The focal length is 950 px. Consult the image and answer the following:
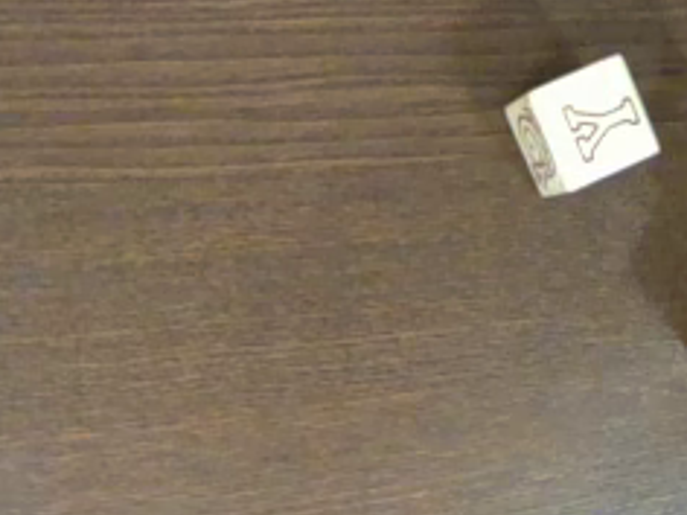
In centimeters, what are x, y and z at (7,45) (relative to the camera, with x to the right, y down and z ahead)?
(-9.8, -6.2, 28.6)

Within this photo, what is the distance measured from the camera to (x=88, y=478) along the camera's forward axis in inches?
11.27

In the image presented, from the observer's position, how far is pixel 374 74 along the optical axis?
29.0 centimetres

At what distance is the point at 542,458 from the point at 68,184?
16.7 centimetres

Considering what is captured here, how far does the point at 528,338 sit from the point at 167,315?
111 mm

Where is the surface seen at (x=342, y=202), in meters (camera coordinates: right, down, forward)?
(0.000, -0.017, 0.290)

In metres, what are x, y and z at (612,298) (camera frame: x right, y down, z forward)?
(0.085, 0.013, 0.294)

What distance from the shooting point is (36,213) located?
0.938ft

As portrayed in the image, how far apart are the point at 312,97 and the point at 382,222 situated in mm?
43

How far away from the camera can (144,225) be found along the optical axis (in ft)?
0.943

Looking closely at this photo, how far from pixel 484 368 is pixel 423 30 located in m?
0.106

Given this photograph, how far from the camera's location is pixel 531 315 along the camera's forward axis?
0.959 ft

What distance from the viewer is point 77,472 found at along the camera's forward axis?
0.286 metres

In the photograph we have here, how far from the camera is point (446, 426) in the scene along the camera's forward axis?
291 millimetres

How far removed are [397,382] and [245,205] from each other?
2.79 inches

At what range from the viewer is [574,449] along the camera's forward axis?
0.961ft

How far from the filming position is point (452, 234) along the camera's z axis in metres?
0.291

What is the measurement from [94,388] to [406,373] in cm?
9.3
